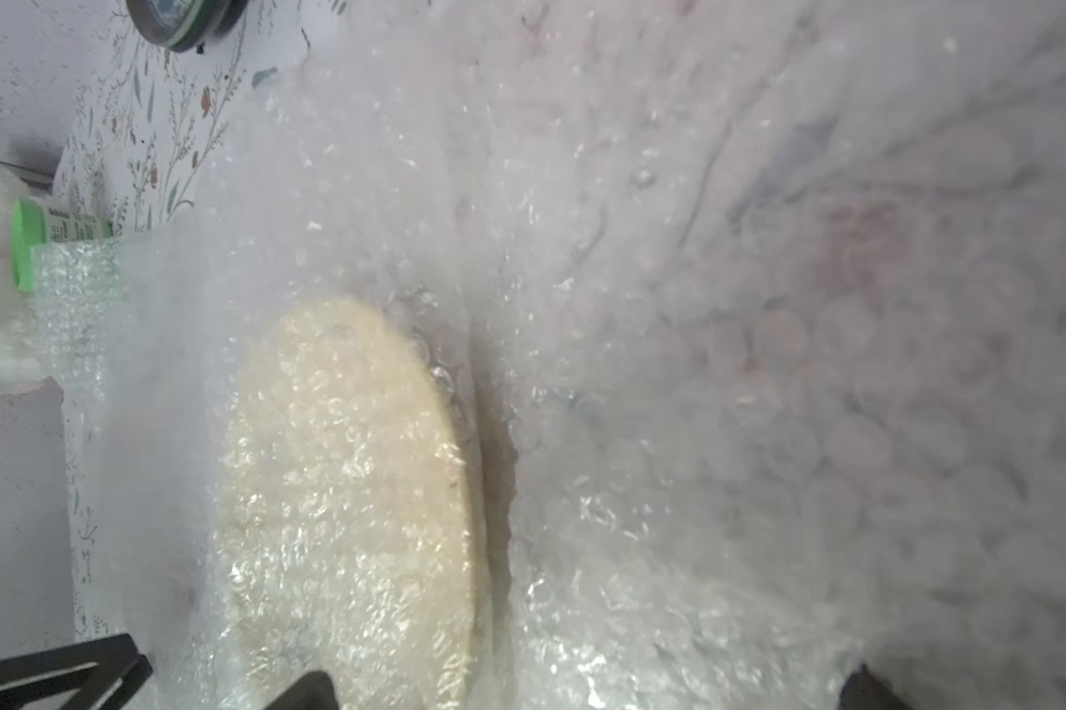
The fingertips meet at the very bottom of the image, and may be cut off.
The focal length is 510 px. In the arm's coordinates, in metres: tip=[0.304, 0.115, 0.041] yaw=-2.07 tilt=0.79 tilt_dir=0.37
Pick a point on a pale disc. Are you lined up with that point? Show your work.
Pale disc: at (348, 546)
Going straight down, the gripper lands at: (675, 649)
Offset right in the picture: about -0.121 m
Offset up in the picture: about 0.008 m
Picture right, in the arm's axes = (cos(yaw), sin(yaw)) = (cos(-2.07), sin(-2.07)) = (-0.479, -0.878)
Picture up, in the arm's axes = (-sin(yaw), cos(yaw)) = (0.878, -0.479)
Move = offset right * picture right + offset up * picture up = -0.121 * (-0.479, -0.878) + 0.008 * (0.878, -0.479) = (0.065, 0.102) m
New position = tip + move = (0.304, 0.115) + (0.065, 0.102) = (0.369, 0.217) m
Length of the move = sqrt(0.065^2 + 0.102^2) = 0.121 m
Lined up (within 0.02 m)? 0.121 >= 0.02, so no
